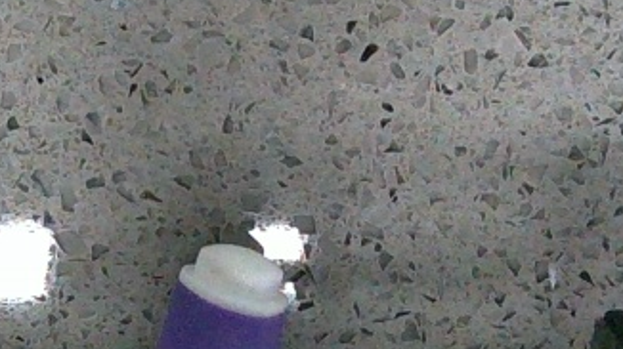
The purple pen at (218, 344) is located 0.9 cm from the end effector's fingertips.
